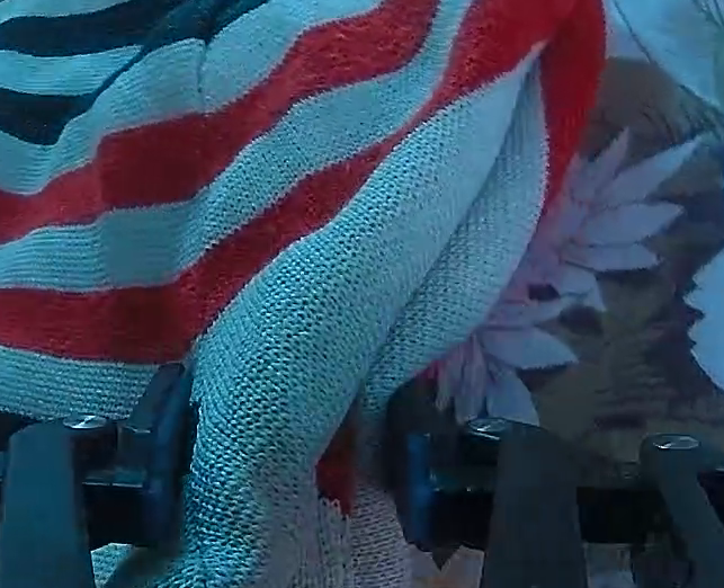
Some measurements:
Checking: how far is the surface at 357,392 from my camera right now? 11.7 cm from the camera.
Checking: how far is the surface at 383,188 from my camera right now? 12.4 cm from the camera.
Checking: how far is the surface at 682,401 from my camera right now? 15.0 cm from the camera.
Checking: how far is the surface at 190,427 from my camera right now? 10.9 cm from the camera.
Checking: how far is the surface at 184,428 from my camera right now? 10.7 cm from the camera.
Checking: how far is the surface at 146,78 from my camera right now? 18.6 cm from the camera.
